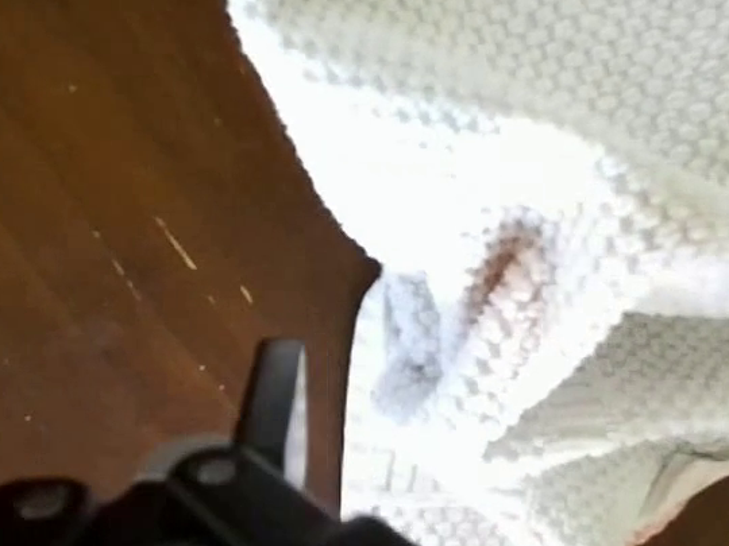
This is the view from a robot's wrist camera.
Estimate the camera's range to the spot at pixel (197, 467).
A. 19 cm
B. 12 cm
B
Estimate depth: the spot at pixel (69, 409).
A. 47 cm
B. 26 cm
B
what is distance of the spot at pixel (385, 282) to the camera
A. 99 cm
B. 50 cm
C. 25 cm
C
